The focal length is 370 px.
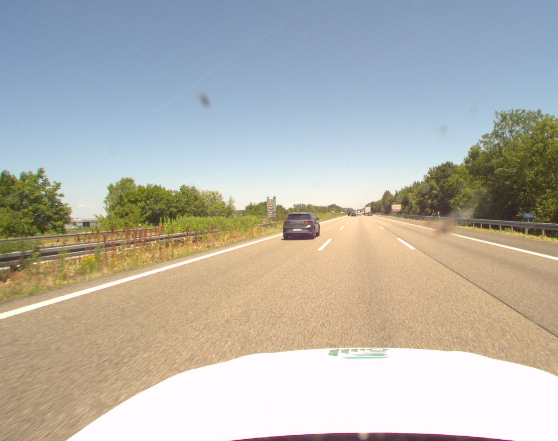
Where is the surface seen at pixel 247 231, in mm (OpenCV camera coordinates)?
(-1714, 671, 24086)

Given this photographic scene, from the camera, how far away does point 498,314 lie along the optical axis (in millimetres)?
4777

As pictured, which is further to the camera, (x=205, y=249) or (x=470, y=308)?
(x=205, y=249)

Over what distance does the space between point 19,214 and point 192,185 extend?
38.7m

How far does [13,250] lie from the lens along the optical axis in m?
10.2

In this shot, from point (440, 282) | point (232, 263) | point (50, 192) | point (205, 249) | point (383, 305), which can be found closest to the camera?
point (383, 305)

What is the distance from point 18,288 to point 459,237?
57.5 feet

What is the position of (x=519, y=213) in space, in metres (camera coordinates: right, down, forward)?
(19.91, -0.54, 27.28)

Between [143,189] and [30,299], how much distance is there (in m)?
59.0

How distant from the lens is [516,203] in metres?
28.2

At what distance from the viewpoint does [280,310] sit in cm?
595

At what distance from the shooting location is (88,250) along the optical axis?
36.4 feet

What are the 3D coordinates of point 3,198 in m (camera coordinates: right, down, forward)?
(-25.64, -2.22, 41.73)

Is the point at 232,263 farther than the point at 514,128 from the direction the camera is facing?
No

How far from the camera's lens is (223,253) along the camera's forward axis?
15.0 metres

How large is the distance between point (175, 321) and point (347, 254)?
8294 mm

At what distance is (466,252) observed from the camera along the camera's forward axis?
1207 cm

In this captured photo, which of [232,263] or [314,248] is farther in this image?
[314,248]

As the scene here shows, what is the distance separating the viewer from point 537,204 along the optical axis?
2612 centimetres

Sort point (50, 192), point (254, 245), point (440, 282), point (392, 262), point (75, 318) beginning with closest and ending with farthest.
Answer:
1. point (75, 318)
2. point (440, 282)
3. point (392, 262)
4. point (254, 245)
5. point (50, 192)

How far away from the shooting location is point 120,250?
13622mm

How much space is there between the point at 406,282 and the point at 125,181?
69.6m

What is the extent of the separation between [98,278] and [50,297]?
91.5 inches
